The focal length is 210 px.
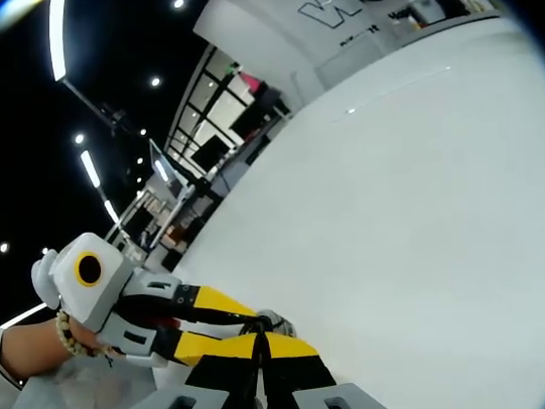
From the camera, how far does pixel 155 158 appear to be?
764mm

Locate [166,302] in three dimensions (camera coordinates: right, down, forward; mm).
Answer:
(-85, 77, 142)

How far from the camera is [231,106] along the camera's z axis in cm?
338.1

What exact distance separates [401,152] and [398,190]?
0.192 ft

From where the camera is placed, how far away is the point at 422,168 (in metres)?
0.147

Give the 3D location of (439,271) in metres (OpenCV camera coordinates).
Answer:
(0.091, 0.033, 0.085)

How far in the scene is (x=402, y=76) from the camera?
0.346 metres

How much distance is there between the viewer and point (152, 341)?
0.106 meters

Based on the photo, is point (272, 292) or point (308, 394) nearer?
point (308, 394)

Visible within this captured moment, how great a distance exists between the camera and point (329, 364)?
0.299 feet

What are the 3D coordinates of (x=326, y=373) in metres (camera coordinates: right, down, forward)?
(0.022, 0.062, 0.059)

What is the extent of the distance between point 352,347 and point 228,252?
0.902 feet

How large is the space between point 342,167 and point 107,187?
4543 mm

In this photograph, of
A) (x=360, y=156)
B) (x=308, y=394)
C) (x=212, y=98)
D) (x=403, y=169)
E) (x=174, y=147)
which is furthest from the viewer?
(x=174, y=147)

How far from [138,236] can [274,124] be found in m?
2.779

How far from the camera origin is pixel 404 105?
0.819ft

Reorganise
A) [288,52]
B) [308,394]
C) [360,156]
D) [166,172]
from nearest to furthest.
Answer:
[308,394] < [360,156] < [166,172] < [288,52]

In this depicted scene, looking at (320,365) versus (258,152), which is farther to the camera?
(258,152)

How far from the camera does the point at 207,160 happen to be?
256.9 cm

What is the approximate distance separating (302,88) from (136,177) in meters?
4.143

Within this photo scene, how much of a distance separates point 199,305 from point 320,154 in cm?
30.0

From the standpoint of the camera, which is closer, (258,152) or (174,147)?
(258,152)

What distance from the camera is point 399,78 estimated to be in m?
0.349
